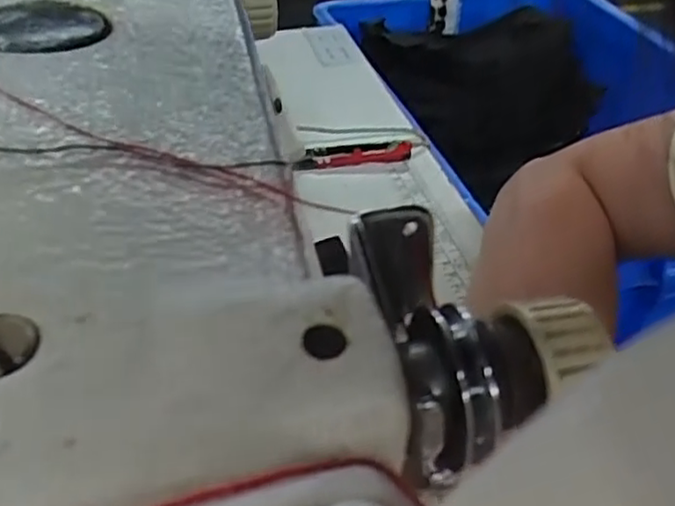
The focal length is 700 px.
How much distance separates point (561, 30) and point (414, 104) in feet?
0.798

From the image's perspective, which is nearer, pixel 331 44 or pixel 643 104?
pixel 331 44

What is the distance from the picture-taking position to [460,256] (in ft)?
1.360

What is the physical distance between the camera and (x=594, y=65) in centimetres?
88.5

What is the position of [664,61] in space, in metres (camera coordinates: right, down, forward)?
(0.419, -0.245, 0.890)

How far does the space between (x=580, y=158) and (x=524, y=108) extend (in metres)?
0.523

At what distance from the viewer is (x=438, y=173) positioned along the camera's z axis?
1.590 feet

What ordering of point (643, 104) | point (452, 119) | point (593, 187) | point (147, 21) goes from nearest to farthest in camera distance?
point (147, 21)
point (593, 187)
point (452, 119)
point (643, 104)

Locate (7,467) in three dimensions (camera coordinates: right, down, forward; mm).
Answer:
(-41, 27, 86)

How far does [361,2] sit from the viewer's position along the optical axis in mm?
933

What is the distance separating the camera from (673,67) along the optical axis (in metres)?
0.893

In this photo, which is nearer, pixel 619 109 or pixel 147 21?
pixel 147 21

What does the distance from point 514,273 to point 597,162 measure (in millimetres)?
71

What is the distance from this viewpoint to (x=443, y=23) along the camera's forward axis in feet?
3.089

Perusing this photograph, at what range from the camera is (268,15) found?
365 millimetres

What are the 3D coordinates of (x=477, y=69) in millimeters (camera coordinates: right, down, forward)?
(165, -215, 816)

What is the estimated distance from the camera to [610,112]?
89.8cm

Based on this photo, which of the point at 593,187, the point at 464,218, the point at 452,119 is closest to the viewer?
the point at 593,187

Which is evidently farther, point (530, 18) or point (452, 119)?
point (530, 18)

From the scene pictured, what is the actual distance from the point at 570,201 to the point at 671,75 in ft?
2.171

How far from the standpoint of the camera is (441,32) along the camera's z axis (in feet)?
3.101

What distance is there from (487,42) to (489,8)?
154mm

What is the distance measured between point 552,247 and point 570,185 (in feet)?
0.112
